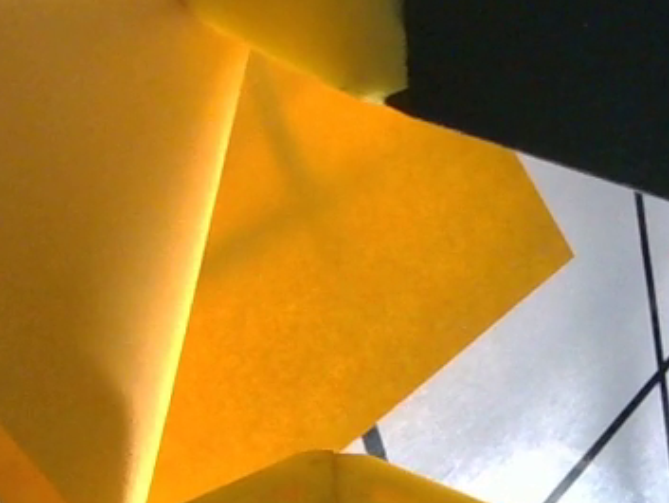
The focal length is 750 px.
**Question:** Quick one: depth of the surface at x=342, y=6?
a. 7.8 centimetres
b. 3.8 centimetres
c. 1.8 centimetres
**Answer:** a. 7.8 centimetres

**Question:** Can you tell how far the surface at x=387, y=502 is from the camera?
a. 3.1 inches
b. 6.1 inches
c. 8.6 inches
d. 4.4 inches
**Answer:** a. 3.1 inches

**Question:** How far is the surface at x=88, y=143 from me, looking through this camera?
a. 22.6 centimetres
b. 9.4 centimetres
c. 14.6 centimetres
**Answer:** b. 9.4 centimetres

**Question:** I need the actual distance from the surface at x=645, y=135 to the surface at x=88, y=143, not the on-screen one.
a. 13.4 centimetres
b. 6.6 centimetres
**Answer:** b. 6.6 centimetres

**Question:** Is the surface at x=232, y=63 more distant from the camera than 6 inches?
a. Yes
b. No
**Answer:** b. No

